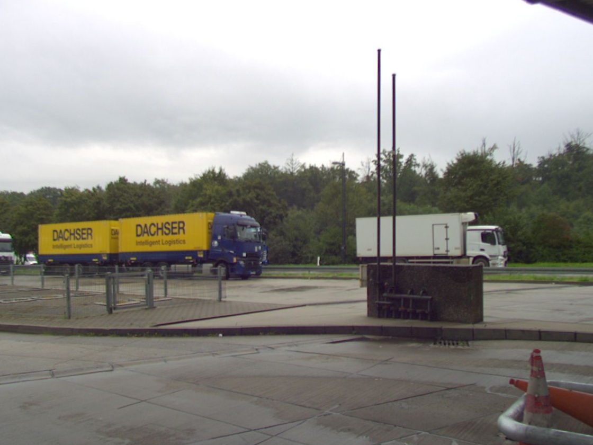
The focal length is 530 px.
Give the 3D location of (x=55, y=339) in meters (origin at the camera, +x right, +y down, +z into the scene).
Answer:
(-4.39, 2.07, 9.27)

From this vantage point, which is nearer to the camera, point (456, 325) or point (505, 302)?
point (456, 325)

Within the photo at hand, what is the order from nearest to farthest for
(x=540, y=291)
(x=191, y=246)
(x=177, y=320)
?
(x=177, y=320) → (x=540, y=291) → (x=191, y=246)

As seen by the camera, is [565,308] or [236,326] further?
[565,308]

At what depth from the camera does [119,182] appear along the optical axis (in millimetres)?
64725

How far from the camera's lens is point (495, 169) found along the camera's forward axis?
4383 cm

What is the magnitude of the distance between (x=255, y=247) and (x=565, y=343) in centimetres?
2396

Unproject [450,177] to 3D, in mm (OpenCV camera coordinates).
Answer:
(12974, -3719, 45981)

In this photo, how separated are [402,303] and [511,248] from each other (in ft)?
112

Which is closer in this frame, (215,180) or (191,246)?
(191,246)

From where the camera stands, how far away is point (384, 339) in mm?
9347

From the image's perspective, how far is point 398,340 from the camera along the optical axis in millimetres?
9357

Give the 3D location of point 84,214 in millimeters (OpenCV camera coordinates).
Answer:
(-25032, -946, 60891)

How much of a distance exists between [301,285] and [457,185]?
2511 centimetres

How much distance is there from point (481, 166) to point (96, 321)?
133ft

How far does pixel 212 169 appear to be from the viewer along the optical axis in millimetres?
58128

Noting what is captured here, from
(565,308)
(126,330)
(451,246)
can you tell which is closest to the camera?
(126,330)

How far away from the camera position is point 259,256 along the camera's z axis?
31.7m

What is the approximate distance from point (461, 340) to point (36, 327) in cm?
797

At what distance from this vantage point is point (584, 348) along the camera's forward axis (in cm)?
803

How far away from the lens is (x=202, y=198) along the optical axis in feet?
174

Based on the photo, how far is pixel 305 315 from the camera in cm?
1125

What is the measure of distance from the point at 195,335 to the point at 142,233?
85.9ft
